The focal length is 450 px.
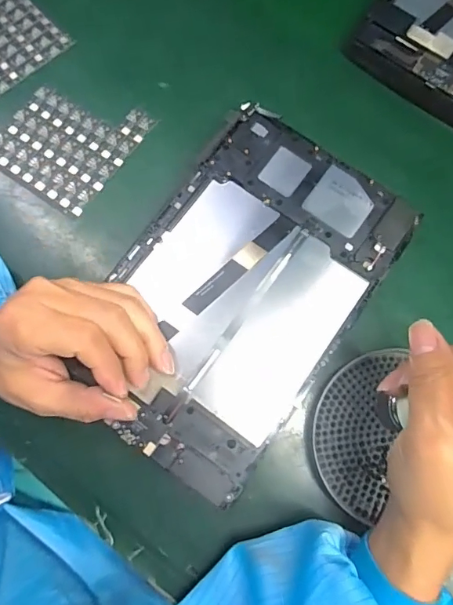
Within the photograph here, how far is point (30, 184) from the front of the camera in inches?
13.82

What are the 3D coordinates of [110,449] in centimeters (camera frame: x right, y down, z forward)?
(-8.1, 10.3, 31.9)

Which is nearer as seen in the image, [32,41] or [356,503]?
[356,503]

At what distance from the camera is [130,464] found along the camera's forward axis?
1.033 feet

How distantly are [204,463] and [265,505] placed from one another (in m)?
0.06

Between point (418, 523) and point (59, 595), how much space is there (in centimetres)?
25.8

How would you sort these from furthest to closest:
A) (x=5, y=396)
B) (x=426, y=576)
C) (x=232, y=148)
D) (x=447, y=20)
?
(x=447, y=20)
(x=232, y=148)
(x=5, y=396)
(x=426, y=576)

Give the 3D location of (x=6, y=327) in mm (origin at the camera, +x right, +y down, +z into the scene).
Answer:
(-111, 13, 232)

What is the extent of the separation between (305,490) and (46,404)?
0.17 meters

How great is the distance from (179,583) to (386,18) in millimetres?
444

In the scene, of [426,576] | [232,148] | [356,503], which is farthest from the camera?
[232,148]

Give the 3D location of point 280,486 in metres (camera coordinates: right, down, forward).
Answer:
(0.036, 0.122, 0.296)

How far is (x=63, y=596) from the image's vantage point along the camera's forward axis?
0.32 m

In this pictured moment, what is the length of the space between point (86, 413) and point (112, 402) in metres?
0.02

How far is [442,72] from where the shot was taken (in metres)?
0.35

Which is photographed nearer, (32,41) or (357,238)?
(357,238)

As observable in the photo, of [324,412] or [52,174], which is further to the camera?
[52,174]

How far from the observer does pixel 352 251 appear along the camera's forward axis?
309 mm

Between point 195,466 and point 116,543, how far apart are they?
77 millimetres

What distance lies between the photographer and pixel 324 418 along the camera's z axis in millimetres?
301

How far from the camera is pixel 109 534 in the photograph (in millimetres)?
294

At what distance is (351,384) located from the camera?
30.6 cm

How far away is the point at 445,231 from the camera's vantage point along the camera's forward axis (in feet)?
1.12
